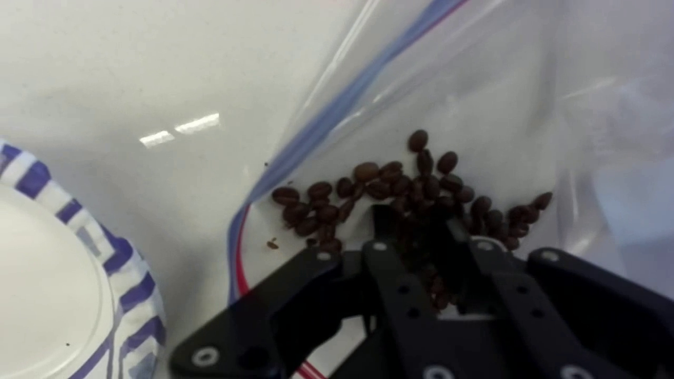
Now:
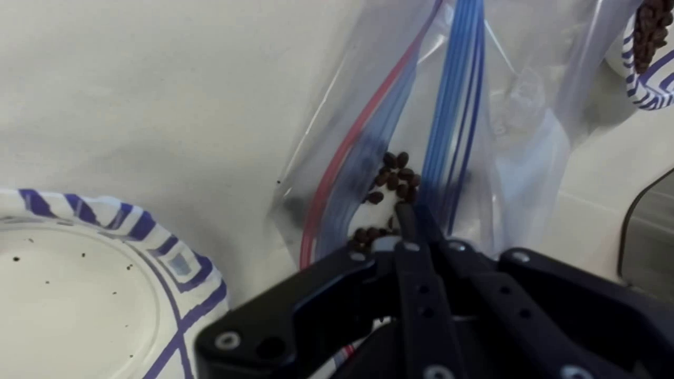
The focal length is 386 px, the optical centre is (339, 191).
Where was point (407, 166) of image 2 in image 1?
[455, 172]
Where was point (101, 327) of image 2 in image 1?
[35, 301]
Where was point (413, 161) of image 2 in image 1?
[464, 166]
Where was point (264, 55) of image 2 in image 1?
out of view
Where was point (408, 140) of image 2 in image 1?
[462, 135]
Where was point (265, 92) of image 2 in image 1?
[255, 41]
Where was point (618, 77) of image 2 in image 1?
out of view
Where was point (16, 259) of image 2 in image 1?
out of view
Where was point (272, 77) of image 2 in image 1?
[266, 22]
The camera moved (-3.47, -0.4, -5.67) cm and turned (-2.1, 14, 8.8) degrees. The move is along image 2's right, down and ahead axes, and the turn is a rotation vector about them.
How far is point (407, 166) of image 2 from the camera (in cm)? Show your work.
In image 1: (455, 172)
Lens distortion: small
Without the rotation = (455, 172) rotated by (2.1, -14, -8.8) degrees = (353, 149)
Shift in x = 353 - 407 = -54 px
Pixels from centre = 353 - 339 = 14 px
Depth = (focal length * move right - pixels from centre * move ahead) / shift = (386 * (-3.47) - 14 * (-5.67)) / (-54) = (-1339.42 - (-79.38)) / (-54) = -1260.04 / (-54) = 23.3 cm
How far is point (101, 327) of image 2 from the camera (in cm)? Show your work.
In image 1: (35, 301)
Lens distortion: small
Without the rotation = (35, 301) rotated by (2.1, -14, -8.8) degrees = (-124, 378)
Shift in x = -124 - 101 = -225 px
Pixels from centre = -124 - 339 = -463 px
Depth = (focal length * move right - pixels from centre * move ahead) / shift = (386 * (-3.47) - (-463) * (-5.67)) / (-225) = (-1339.42 - 2625.21) / (-225) = -3964.63 / (-225) = 17.6 cm
